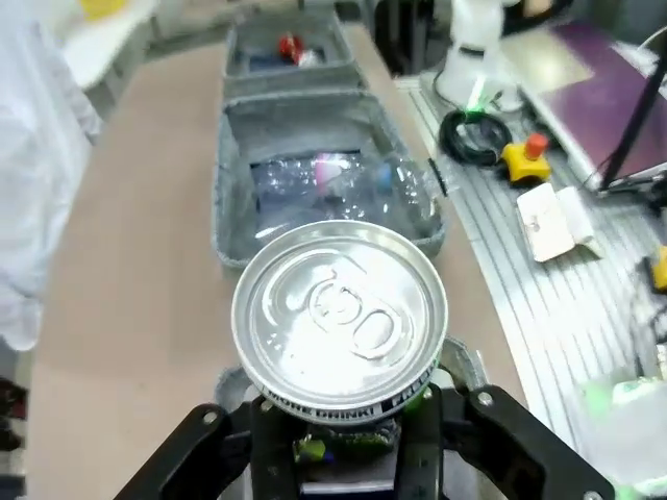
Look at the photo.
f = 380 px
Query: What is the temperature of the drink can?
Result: The photo can't show how warm or cold the can is.
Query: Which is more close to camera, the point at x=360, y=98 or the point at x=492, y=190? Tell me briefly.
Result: Closer: the point at x=360, y=98
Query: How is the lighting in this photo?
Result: Bright, with some washed-out areas
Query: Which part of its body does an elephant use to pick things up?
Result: An elephant picks things up with its trunk.
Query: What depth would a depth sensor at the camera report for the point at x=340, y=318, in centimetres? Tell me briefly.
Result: Its depth is about 9.2 cm.
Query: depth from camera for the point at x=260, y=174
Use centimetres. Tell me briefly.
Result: 52.3 cm from the camera.
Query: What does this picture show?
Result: A black gripper holds a drink can above a brown work surface with a row of grey bins, one of them containing clear plastic bottles.
